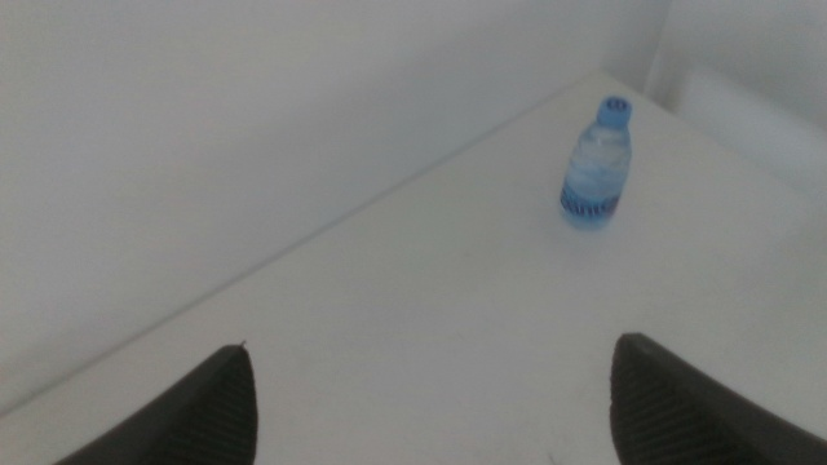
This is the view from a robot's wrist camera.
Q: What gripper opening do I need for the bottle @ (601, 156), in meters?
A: 0.061
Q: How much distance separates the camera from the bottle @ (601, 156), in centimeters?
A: 60.6
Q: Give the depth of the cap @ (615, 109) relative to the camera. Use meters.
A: 0.581
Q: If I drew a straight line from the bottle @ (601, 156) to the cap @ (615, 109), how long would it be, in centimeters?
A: 5.1
